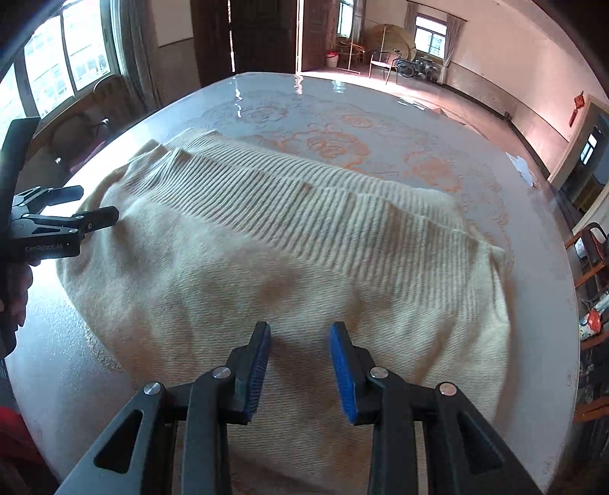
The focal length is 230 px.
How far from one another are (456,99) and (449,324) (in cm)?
610.8

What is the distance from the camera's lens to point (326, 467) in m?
0.093

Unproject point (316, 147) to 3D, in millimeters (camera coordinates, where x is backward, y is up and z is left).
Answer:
(-286, 161, -23)

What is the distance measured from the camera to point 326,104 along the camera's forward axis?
15.07 inches

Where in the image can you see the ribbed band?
(304, 206)

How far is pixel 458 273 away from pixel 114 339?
0.872ft

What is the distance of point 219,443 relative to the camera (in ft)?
0.152

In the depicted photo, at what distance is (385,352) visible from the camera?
0.417 ft

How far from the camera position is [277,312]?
0.133 m

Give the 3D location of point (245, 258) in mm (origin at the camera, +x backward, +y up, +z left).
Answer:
(-147, 5, 34)

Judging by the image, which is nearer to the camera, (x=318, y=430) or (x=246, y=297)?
(x=318, y=430)

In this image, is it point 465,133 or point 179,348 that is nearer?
point 179,348

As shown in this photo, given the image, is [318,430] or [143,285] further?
[143,285]

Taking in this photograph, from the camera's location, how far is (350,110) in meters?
0.370

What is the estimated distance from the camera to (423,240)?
0.162m

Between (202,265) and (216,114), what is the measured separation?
1.242 ft

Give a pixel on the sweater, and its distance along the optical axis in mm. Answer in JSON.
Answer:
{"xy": [289, 267], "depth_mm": 146}

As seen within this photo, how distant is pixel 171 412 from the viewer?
61 mm

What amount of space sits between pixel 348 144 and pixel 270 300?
26.2 centimetres
